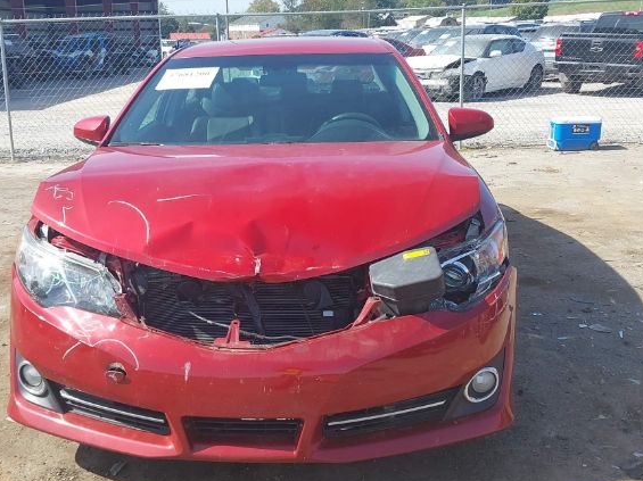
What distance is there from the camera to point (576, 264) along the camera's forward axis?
540 centimetres

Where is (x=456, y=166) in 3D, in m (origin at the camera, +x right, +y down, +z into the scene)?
(0.57, -0.31, 3.24)

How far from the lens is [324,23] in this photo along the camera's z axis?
27.2 m

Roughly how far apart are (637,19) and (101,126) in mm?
16089

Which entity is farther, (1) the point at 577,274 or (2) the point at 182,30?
(2) the point at 182,30

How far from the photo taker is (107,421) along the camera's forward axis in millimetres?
2623

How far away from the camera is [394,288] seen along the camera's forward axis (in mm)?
2480

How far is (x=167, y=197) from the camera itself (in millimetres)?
2844

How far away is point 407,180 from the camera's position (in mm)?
2996

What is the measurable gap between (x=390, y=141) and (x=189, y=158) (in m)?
0.99

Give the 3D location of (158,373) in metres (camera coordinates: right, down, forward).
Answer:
(-0.53, 0.43, 2.43)

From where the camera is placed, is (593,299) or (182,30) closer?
(593,299)

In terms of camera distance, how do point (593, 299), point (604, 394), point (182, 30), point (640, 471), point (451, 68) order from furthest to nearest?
1. point (182, 30)
2. point (451, 68)
3. point (593, 299)
4. point (604, 394)
5. point (640, 471)

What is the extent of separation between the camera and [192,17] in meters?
10.4

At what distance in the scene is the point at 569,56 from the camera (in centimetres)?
1660

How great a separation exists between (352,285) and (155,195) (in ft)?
2.79

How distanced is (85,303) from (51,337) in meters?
0.17

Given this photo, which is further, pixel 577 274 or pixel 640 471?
pixel 577 274

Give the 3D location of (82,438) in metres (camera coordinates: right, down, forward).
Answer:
(-0.84, 0.70, 2.62)

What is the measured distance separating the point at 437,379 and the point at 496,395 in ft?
1.06

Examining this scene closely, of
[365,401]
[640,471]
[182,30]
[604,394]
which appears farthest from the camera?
[182,30]

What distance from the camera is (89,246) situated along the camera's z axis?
266 cm

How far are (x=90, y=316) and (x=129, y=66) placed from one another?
2598 cm
